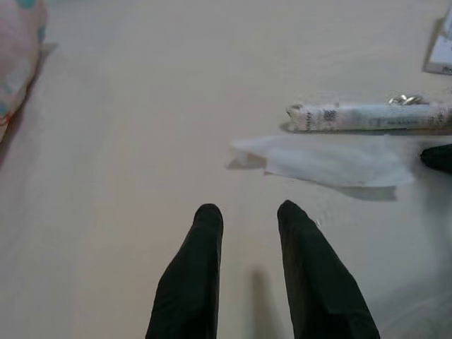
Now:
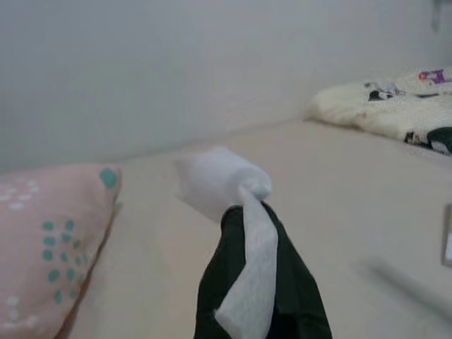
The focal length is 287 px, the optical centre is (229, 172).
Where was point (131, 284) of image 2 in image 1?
[71, 115]
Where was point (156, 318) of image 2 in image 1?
[102, 139]
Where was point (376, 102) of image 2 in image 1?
out of view
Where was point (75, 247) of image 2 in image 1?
out of view
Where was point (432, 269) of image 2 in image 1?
[414, 72]
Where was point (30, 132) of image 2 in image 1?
out of view
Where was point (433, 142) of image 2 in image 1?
out of view
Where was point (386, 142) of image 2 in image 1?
out of view
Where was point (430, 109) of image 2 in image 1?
out of view
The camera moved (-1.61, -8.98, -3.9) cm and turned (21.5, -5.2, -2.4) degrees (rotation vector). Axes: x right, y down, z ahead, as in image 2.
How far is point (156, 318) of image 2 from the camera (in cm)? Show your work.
Match in image 1: (102, 139)
Lens distortion: small
With the camera's turn undone = (102, 139) rotated by (-21.5, 5.2, 2.4) degrees = (129, 243)
Disparity in y = 243 - 318 = -75 px
Pixels from centre = 243 - 172 = 71 px
Depth = (focal length × move down - pixels from centre × move ahead) / disparity = (287 × (-8.98) - 71 × (-3.9)) / (-75) = (-2577.26 - (-276.9)) / (-75) = -2300.36 / (-75) = 30.7 cm
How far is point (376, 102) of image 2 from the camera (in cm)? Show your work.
Match in image 1: out of view, so can't triangulate
Depth by eye ≈ 76.2 cm
